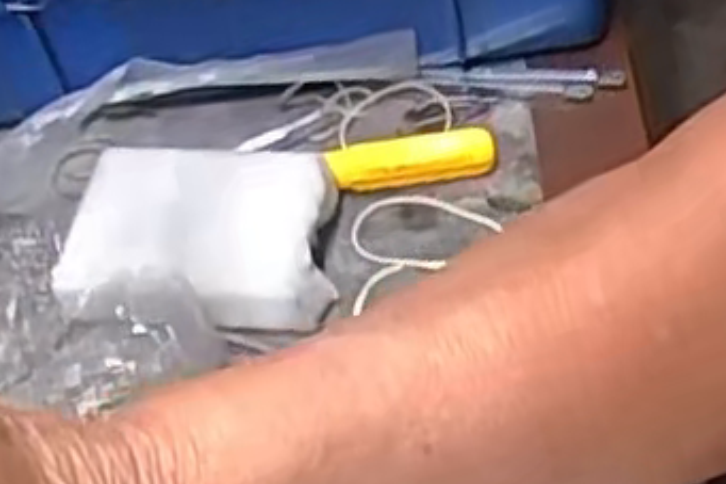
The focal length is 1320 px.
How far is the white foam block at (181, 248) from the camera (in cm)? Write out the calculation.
Opposite edges: (51, 286), (336, 291)
True span: about 9.4 cm
Apparent span = sqrt((336 - 51)^2 + (291 - 286)^2) = 285 px
Depth = focal length * true span / apparent span = 1320 * 9.4 / 285 = 43.5 cm
